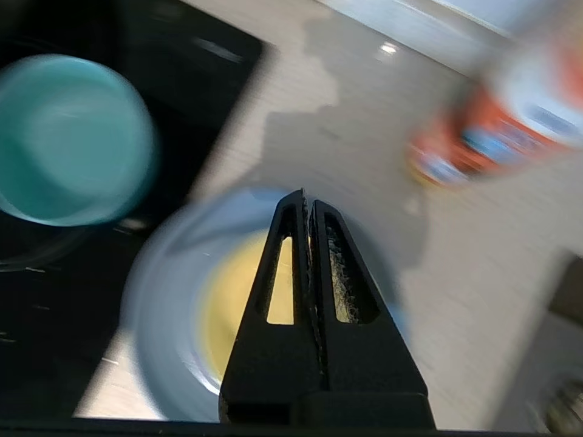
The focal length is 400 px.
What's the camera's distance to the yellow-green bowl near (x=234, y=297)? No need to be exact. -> About 29 cm
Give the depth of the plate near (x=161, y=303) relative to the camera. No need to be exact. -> About 29 cm
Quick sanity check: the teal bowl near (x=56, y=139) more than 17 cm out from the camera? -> Yes
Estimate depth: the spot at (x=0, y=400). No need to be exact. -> About 28 cm
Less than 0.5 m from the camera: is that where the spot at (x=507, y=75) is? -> Yes
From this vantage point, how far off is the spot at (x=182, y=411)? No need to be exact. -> About 28 cm
